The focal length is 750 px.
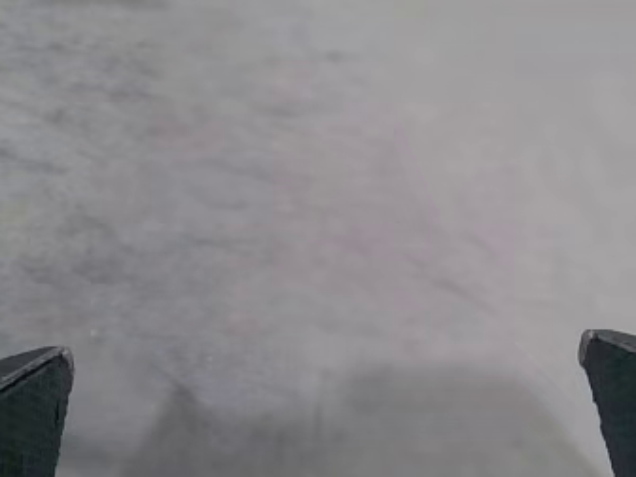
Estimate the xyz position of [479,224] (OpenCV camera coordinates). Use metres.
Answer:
(0.044, -0.003, 0.211)

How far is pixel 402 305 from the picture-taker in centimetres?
18.5

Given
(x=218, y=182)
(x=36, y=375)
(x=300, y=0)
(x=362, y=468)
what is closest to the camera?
(x=36, y=375)

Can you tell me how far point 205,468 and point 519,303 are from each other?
0.094 meters

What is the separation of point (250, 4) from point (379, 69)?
0.051 metres

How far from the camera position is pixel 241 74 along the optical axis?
236 mm

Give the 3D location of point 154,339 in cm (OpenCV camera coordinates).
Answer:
(-3.7, 2.3, 16.3)

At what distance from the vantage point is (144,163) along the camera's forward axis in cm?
19.9

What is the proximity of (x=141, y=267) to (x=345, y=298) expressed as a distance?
5.0 centimetres

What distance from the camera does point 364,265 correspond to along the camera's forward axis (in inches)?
7.54

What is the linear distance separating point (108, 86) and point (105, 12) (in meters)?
0.038

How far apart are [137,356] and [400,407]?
5.9cm

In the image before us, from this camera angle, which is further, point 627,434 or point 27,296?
point 27,296

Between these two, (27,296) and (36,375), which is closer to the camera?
(36,375)

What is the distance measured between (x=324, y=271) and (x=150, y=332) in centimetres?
4.7

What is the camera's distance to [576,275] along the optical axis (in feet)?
0.676

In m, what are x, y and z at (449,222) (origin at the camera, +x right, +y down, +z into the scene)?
(0.036, -0.004, 0.210)

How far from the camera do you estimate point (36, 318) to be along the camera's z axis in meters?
0.159

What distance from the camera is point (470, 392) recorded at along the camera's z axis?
0.170 metres

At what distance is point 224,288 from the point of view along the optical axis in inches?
6.96

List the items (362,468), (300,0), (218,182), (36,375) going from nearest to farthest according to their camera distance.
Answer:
(36,375)
(362,468)
(218,182)
(300,0)

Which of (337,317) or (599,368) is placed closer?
(599,368)

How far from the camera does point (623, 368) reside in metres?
0.097
